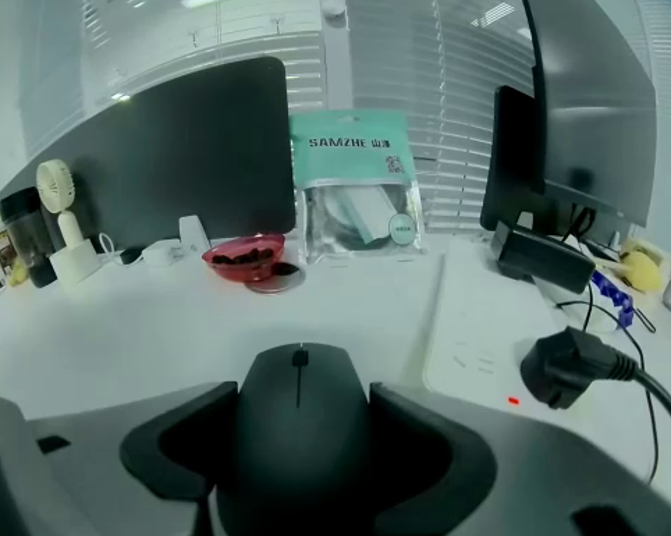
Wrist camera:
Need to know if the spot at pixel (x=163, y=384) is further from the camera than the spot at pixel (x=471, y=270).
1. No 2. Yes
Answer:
1
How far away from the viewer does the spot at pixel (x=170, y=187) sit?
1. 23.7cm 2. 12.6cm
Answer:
1
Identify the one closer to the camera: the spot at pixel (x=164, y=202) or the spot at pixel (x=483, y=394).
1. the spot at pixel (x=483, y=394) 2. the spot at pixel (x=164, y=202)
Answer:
1
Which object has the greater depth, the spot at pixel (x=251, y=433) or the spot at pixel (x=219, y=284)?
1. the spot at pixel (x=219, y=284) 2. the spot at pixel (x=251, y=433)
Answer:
1
